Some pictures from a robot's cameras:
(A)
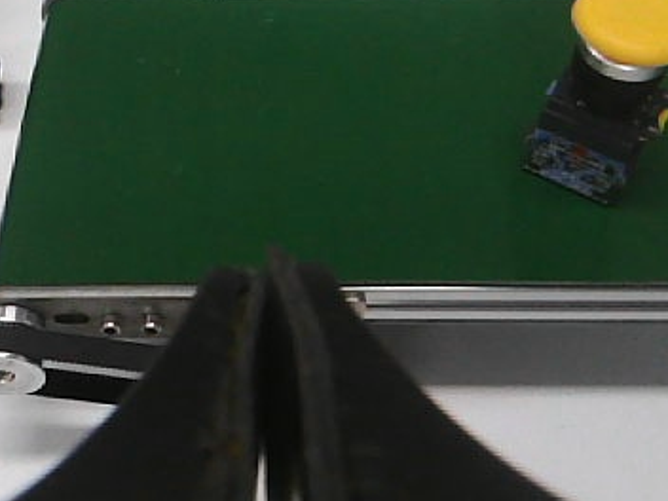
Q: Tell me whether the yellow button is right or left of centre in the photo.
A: Right
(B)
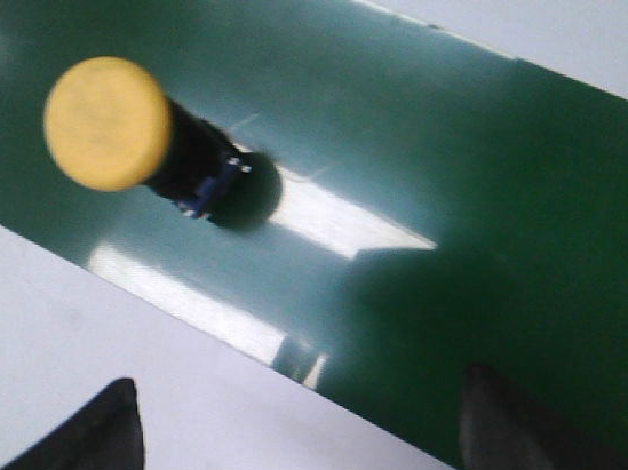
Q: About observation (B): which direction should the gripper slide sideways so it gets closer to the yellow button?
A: Left
